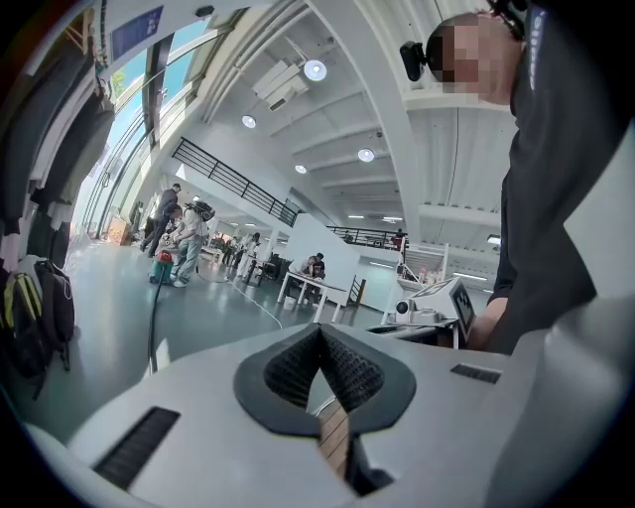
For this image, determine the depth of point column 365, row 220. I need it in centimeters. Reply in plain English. The estimated depth of point column 365, row 220 from the camera is 990.9 centimeters.
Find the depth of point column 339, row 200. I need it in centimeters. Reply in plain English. From where the picture was taken, point column 339, row 200 is about 934.1 centimeters away.
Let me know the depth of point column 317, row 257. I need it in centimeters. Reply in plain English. From where the picture was taken, point column 317, row 257 is about 401.1 centimeters away.
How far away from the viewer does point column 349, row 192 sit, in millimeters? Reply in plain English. Along the camera's viewing axis, point column 349, row 192 is 8311 millimeters out.
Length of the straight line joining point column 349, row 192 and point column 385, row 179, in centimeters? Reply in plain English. The distance separating point column 349, row 192 and point column 385, row 179 is roughly 240.0 centimeters.
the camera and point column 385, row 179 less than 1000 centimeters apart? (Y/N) Y.
